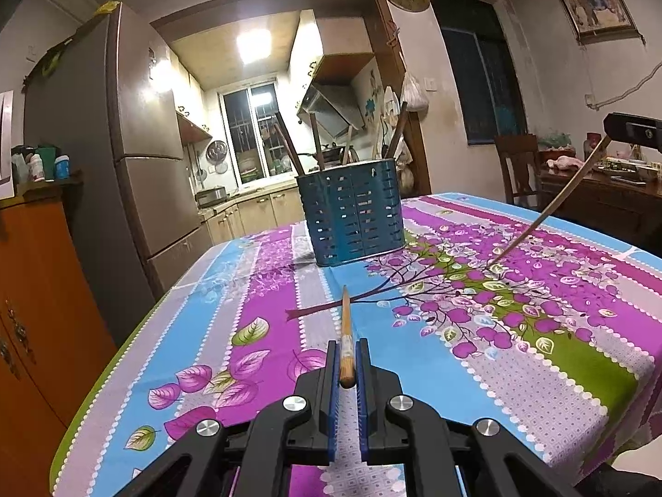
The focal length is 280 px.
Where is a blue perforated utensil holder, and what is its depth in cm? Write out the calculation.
Pixel: (350, 204)
Opposite edges: (306, 222), (400, 201)
Span in the image = sqrt((400 - 306)**2 + (222 - 201)**2) = 96 px
Physical span ~ 14.3 cm
Depth = focal length * physical span / span in the image = 280 * 14.3 / 96 = 41.7 cm
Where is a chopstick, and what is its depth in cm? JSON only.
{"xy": [347, 378], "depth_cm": 10.8}
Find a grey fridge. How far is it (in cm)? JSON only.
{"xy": [138, 233], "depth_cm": 72.8}
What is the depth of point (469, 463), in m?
0.06
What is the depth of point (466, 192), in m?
1.71
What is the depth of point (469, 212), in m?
0.57
